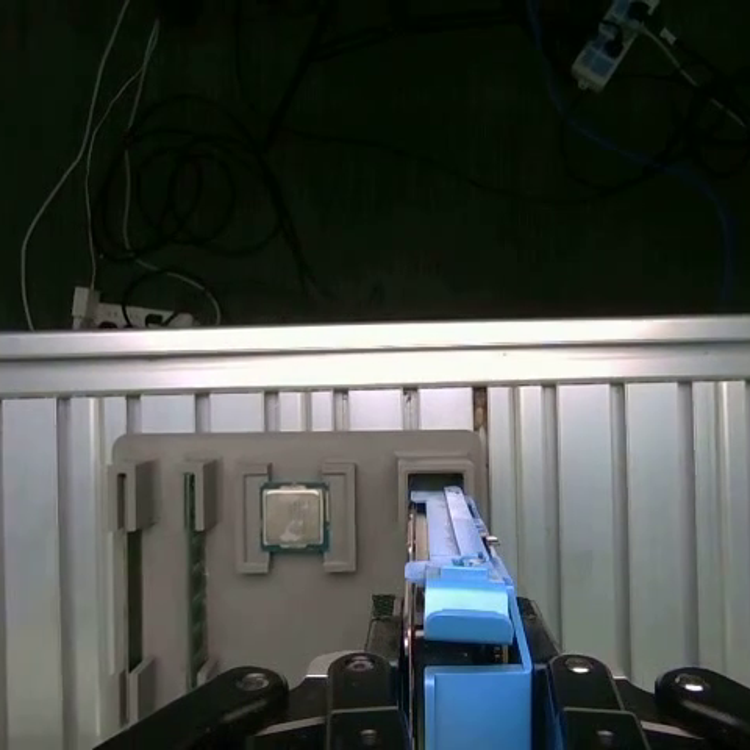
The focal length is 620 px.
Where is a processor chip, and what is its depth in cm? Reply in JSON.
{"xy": [292, 516], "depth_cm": 33.3}
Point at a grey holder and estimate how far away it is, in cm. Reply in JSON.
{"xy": [371, 457], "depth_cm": 34.7}
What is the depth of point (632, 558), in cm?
35.8
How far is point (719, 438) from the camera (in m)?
0.36
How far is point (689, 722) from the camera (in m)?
0.10
